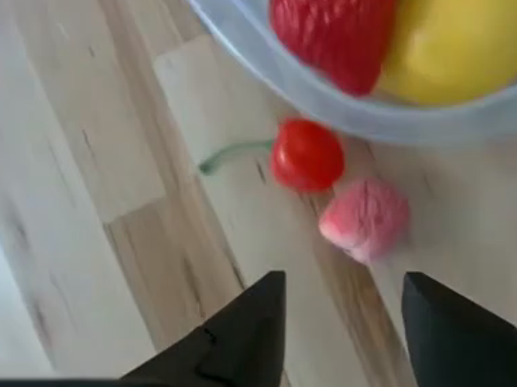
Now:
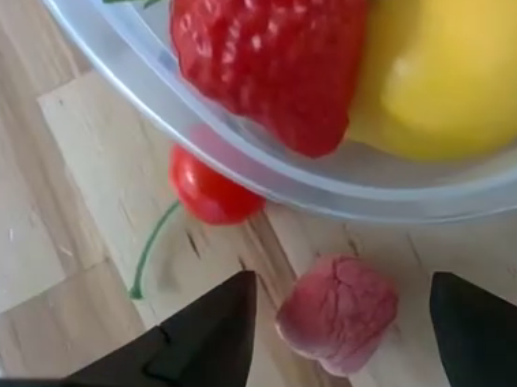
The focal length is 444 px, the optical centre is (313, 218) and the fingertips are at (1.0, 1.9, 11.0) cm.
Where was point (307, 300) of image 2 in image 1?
[344, 205]
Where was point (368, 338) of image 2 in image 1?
[387, 234]
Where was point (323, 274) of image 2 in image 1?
[357, 188]
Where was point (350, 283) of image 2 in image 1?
[376, 195]
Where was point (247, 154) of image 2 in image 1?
[317, 88]
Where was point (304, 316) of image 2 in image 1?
[342, 216]
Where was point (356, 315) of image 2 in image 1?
[379, 217]
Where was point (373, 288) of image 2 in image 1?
[392, 200]
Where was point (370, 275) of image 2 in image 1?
[390, 188]
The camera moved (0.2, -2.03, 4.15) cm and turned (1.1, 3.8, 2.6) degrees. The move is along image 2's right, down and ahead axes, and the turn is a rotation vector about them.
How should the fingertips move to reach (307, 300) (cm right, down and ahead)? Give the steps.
In image 1: (344, 205)
Lens distortion: small
With the camera's turn undone = (344, 205) rotated by (-1.1, -3.8, -2.6) degrees = (314, 213)
Parallax in y = 213 - 300 = -87 px
Pixels from centre = 213 - 218 = -5 px
Depth = (focal length * move down - pixels from centre * move ahead) / parallax = (444 * (-2.03) - (-5) * 4.15) / (-87) = (-901.32 - (-20.75)) / (-87) = -880.57 / (-87) = 10.1 cm
Right of the camera = (x - centre x) * depth / focal length = (307 - 313) * 10.1 / 444 = -0.1 cm
Down from the camera = (y - centre y) * depth / focal length = (300 - 218) * 10.1 / 444 = 1.9 cm
Offset = (right, down, depth) - fingertips = (-0.1, 1.9, 10.1) - (1.0, 1.9, 11.0) = (-1.1, 0.0, -0.9) cm
Between the fingers? yes
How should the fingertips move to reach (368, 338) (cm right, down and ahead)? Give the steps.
In image 1: (387, 234)
Lens distortion: small
With the camera's turn undone = (387, 234) rotated by (-1.1, -3.8, -2.6) degrees = (358, 240)
Parallax in y = 240 - 338 = -98 px
Pixels from centre = 240 - 218 = 22 px
Depth = (focal length * move down - pixels from centre * move ahead) / parallax = (444 * (-2.03) - 22 * 4.15) / (-98) = (-901.32 - 91.3) / (-98) = -992.62 / (-98) = 10.1 cm
Right of the camera = (x - centre x) * depth / focal length = (368 - 313) * 10.1 / 444 = 1.3 cm
Down from the camera = (y - centre y) * depth / focal length = (338 - 218) * 10.1 / 444 = 2.7 cm
Offset = (right, down, depth) - fingertips = (1.3, 2.7, 10.1) - (1.0, 1.9, 11.0) = (0.3, 0.8, -0.9) cm
Between the fingers? yes
